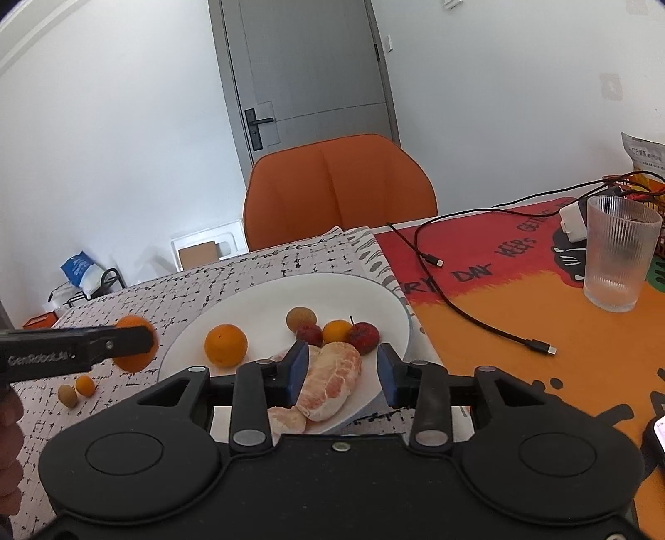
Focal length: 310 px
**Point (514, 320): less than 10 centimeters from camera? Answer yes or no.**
no

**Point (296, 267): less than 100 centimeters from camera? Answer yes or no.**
yes

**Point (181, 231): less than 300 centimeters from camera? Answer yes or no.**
yes

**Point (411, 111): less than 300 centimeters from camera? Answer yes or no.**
yes

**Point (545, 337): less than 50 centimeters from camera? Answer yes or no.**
yes

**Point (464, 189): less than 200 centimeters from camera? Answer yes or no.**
yes

